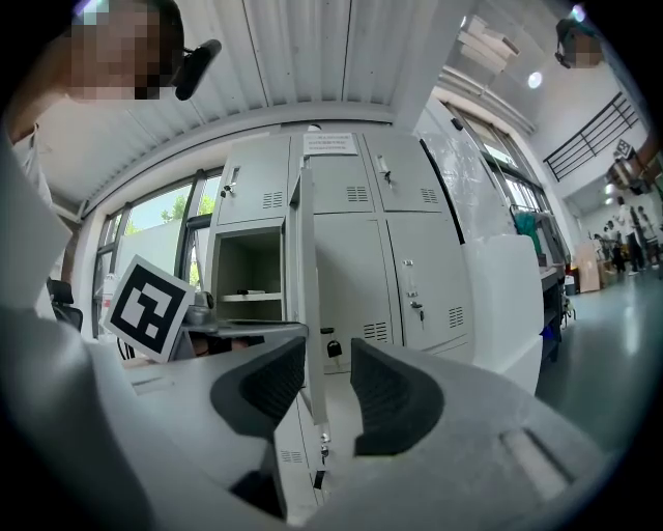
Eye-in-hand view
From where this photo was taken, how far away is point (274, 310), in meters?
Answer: ~0.803 meters
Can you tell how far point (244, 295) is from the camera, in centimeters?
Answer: ~47.5 centimeters
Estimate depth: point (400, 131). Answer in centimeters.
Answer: ~123.6 centimeters
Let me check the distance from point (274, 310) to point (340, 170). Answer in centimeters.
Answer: ~74.6 centimeters
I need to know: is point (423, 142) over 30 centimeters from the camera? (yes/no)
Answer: Yes
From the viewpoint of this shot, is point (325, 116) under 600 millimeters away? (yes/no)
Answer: No
